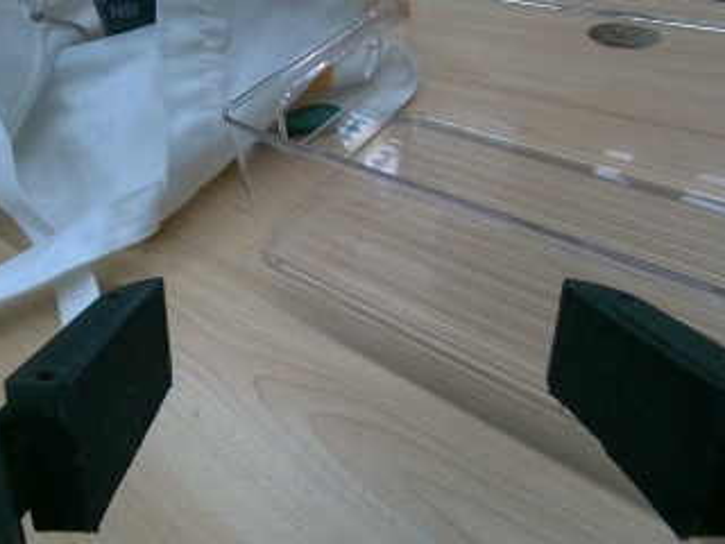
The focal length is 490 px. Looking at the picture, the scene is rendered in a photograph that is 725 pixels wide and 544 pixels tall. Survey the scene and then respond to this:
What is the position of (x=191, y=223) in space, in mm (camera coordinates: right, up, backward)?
(-93, 26, -260)

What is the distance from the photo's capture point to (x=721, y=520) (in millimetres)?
72

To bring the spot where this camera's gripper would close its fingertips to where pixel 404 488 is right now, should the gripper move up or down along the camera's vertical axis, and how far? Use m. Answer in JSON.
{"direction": "down", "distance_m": 0.066}

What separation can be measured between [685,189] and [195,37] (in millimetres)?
256

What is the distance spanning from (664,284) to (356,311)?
119 millimetres

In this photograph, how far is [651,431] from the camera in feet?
0.257

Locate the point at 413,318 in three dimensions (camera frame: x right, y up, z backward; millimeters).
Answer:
(21, -20, -214)

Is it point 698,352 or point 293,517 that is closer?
point 698,352

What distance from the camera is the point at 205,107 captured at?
0.754ft

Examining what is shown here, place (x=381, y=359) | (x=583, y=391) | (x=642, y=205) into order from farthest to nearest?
(x=642, y=205)
(x=381, y=359)
(x=583, y=391)

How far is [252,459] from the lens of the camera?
174mm

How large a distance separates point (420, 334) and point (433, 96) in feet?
0.652

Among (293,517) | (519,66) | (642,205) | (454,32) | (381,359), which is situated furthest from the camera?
(454,32)

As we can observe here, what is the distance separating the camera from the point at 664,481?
0.251 ft

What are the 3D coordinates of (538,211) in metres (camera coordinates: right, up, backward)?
(0.088, 0.030, -0.259)

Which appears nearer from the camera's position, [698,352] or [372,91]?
[698,352]

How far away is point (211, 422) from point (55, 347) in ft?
0.410

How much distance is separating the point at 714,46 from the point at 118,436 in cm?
45.1

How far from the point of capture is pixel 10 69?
264 mm

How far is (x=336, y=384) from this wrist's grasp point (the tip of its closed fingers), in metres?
0.089

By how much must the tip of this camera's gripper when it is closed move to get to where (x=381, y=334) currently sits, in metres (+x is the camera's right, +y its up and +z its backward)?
(0.009, -0.020, -0.097)

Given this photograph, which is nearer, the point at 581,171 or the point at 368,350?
the point at 368,350

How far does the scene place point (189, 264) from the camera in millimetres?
240

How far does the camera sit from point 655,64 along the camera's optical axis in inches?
14.09

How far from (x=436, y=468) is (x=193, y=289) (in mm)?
134

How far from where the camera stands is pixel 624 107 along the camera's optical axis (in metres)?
0.322

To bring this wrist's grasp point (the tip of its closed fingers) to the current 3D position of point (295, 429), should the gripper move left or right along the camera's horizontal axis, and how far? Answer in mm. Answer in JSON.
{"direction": "left", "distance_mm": 23}
